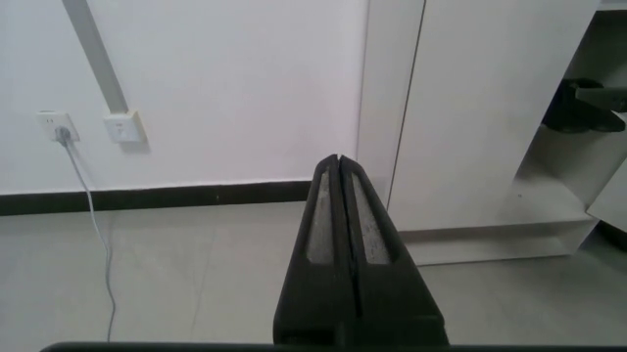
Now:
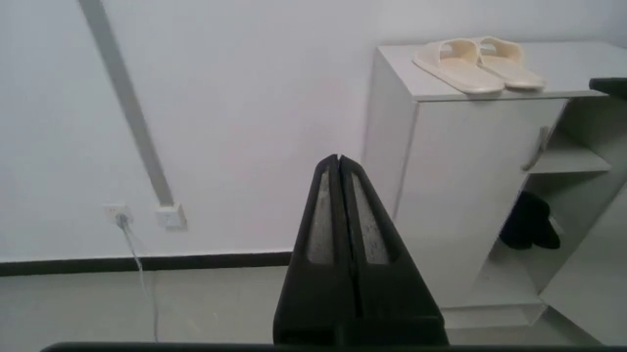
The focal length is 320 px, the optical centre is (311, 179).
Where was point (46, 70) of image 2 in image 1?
out of view
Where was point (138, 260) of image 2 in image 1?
[90, 195]
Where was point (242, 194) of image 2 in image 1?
[213, 94]
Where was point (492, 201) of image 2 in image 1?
[545, 30]
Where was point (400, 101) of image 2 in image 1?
out of view
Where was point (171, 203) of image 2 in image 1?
[125, 110]
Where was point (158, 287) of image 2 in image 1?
[114, 228]
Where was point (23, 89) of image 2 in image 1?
out of view
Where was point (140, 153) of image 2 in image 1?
[75, 24]
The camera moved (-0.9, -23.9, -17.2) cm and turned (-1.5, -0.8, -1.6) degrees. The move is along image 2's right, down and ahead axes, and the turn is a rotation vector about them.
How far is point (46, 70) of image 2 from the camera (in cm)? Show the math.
Same point in image 1: out of view, so can't triangulate
Depth ≈ 62.1 cm
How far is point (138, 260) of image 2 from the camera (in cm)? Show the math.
Same point in image 1: (90, 195)
Lens distortion: small
Corrected for the turn = (90, 195) rotated by (1.5, 0.8, 1.6) degrees = (96, 180)
Shift in y = 180 - 260 = -80 px
Pixels from centre = 180 - 179 = 1 px
Depth = (focal length × move down - pixels from centre × move ahead) / shift = (320 × (-23.9) - 1 × (-17.2)) / (-80) = (-7648 - (-17.2)) / (-80) = -7630.8 / (-80) = 95.4 cm
